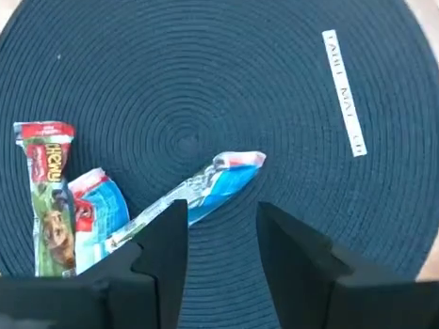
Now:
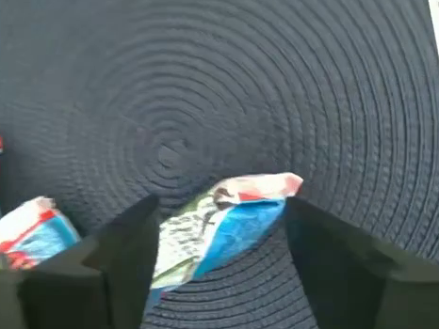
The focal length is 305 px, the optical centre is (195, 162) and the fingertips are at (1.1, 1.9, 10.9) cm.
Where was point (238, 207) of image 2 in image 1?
[228, 170]
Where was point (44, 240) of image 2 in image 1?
[101, 194]
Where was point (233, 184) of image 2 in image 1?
[225, 155]
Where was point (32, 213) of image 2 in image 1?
[94, 177]
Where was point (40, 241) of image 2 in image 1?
[98, 194]
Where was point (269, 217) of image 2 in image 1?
[247, 175]
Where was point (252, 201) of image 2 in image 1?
[236, 166]
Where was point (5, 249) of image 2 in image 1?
[76, 197]
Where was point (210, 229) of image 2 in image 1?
[211, 183]
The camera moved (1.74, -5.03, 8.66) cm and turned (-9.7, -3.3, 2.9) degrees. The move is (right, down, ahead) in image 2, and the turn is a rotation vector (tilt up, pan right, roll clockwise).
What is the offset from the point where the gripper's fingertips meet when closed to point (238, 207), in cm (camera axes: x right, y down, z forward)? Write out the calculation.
Same point in image 1: (228, 170)
Lens distortion: small
Corrected for the turn = (228, 170) rotated by (9.7, 3.3, -2.9) degrees = (245, 116)
Disparity in y = 116 - 207 = -91 px
Pixels from centre = 116 - 162 = -46 px
Depth = (focal length · move down - pixels from centre · move ahead) / disparity = (305 · (-5.03) - (-46) · 8.66) / (-91) = (-1534.15 - (-398.36)) / (-91) = -1135.79 / (-91) = 12.5 cm
Right of the camera = (x - centre x) · depth / focal length = (238 - 195) · 12.5 / 305 = 1.8 cm
Down from the camera = (y - centre y) · depth / focal length = (207 - 162) · 12.5 / 305 = 1.8 cm
From the fingertips = (right, down, depth) - fingertips = (1.8, 1.8, 12.5) - (1.1, 1.9, 10.9) = (0.7, -0.1, 1.6) cm
Would the fingertips close on that exact spot? maybe
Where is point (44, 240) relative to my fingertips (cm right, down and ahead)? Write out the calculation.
Same point in image 1: (101, 194)
Lens distortion: small
Corrected for the turn = (101, 194) rotated by (9.7, 3.3, -2.9) degrees = (121, 146)
Disparity in y = 146 - 240 = -94 px
Pixels from centre = 146 - 162 = -16 px
Depth = (focal length · move down - pixels from centre · move ahead) / disparity = (305 · (-5.03) - (-16) · 8.66) / (-94) = (-1534.15 - (-138.56)) / (-94) = -1395.59 / (-94) = 14.8 cm
Right of the camera = (x - centre x) · depth / focal length = (44 - 195) · 14.8 / 305 = -7.3 cm
Down from the camera = (y - centre y) · depth / focal length = (240 - 162) · 14.8 / 305 = 3.8 cm
From the fingertips = (right, down, depth) - fingertips = (-7.3, 3.8, 14.8) - (1.1, 1.9, 10.9) = (-8.4, 1.9, 3.9) cm
Would the fingertips close on that exact spot? no
